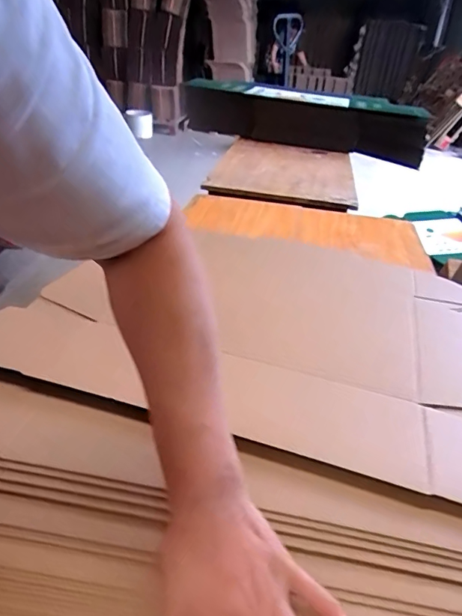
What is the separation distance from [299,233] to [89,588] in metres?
0.93

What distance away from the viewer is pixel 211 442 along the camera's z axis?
35.1 centimetres

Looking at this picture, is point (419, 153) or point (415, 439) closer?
point (415, 439)

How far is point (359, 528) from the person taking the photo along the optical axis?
38.9 cm

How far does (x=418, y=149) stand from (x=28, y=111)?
185.9 centimetres

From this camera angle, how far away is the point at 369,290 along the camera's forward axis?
0.85 metres

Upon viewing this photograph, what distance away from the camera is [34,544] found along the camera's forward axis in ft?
1.24

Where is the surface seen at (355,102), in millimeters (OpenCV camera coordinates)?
(506, -836, 1832)

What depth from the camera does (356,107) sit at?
182.6 centimetres

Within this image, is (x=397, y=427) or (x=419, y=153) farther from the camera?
(x=419, y=153)

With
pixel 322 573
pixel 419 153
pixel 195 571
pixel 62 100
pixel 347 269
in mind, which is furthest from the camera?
pixel 419 153

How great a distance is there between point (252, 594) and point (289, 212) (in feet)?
3.27

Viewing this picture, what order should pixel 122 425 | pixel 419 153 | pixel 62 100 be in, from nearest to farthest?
pixel 62 100 < pixel 122 425 < pixel 419 153

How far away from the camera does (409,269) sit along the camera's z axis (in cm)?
89.9

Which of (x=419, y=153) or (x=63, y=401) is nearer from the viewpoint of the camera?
(x=63, y=401)

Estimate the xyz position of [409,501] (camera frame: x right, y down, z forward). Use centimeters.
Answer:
(15.9, 17.1, 41.0)

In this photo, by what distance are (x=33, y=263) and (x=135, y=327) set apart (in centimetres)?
191.9

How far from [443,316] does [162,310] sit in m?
0.55

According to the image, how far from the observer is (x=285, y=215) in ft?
3.96

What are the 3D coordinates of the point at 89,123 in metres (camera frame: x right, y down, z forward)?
(-0.084, -0.110, 0.274)

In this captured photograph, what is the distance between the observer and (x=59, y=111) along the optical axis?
0.25 metres

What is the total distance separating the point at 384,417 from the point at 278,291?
1.306ft

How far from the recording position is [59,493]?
0.40m
